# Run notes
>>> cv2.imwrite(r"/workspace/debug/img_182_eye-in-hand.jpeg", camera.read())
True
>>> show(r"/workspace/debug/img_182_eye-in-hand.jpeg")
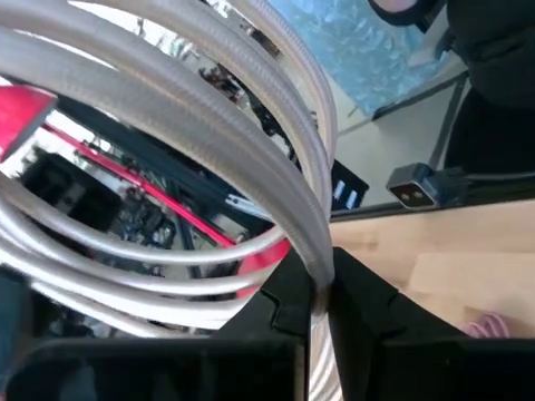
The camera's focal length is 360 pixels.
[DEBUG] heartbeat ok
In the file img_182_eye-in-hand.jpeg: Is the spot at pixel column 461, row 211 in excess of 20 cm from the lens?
yep

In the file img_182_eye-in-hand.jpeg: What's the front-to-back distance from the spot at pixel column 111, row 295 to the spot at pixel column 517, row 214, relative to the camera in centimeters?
The gap is 18.6 cm.

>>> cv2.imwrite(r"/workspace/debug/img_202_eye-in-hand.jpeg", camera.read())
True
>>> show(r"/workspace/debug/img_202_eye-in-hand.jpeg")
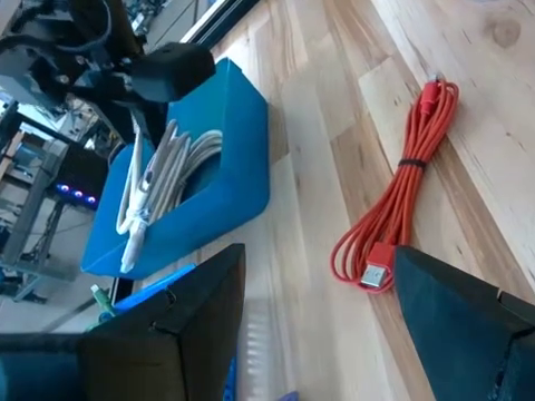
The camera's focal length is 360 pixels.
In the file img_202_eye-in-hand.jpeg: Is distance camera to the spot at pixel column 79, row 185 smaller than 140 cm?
nope

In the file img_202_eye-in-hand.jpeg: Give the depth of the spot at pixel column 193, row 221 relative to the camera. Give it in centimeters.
It's about 34.2 cm away.

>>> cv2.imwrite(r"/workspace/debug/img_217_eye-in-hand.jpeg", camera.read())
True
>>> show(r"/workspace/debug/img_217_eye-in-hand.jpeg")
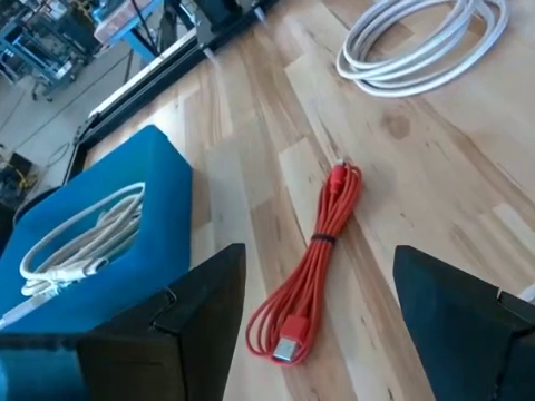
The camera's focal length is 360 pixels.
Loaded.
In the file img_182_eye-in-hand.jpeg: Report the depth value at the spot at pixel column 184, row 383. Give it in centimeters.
It's roughly 3.6 cm from the lens.

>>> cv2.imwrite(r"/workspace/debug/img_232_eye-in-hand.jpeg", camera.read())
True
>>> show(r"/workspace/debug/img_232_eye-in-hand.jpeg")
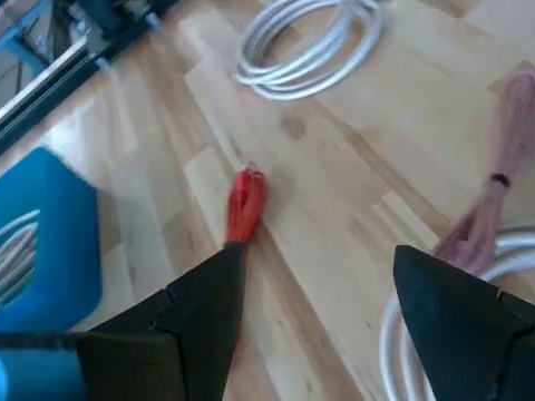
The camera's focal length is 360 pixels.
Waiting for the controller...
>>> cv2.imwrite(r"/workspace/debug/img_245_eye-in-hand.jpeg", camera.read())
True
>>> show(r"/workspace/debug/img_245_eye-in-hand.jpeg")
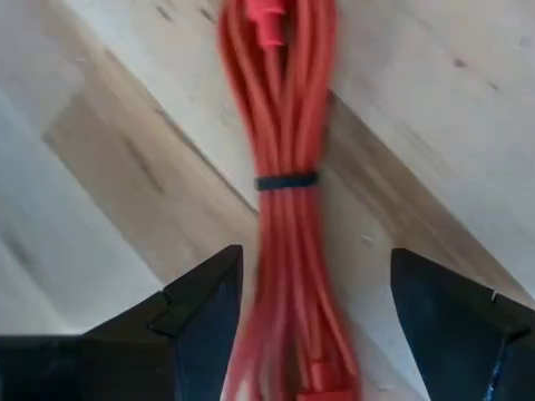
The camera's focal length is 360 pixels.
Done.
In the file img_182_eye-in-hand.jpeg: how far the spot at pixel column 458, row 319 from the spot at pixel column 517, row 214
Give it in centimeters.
~10.7 cm

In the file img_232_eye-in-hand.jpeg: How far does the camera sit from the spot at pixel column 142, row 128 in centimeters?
Somewhere near 44.1 cm.

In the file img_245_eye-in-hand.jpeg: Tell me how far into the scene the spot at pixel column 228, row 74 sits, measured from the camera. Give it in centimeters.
Roughly 10.5 cm.

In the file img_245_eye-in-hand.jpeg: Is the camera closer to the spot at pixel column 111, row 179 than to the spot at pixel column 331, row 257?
nope

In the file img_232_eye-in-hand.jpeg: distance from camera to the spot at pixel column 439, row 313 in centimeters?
Its depth is about 7.8 cm.

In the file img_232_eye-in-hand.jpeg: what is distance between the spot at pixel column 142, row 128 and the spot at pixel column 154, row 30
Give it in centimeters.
Roughly 22.0 cm.

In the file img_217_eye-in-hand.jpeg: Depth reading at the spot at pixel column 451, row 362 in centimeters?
Maybe 7.4 cm.

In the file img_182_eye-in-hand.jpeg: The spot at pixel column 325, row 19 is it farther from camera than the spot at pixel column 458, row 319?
yep

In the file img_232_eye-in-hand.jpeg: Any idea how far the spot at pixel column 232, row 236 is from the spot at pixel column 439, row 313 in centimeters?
My estimate is 20.4 cm.

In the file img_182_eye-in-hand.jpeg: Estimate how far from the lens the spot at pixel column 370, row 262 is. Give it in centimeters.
Estimated at 44.1 cm.

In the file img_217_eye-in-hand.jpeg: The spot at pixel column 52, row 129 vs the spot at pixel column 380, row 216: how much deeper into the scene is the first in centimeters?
Estimated 374.0 cm.

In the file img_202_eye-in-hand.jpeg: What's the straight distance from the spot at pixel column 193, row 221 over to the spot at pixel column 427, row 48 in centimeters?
Around 25.2 cm, point to point.

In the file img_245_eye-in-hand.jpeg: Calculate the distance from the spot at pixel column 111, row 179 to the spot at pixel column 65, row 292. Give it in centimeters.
Straight line: 4.7 cm.

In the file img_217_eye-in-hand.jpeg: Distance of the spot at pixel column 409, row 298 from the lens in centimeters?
9.2 cm, roughly.

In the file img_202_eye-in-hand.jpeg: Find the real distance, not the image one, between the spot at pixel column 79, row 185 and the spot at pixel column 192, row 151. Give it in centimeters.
311.6 cm or so.

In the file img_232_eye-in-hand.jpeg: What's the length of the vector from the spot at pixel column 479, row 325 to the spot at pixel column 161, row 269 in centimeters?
Around 28.1 cm.

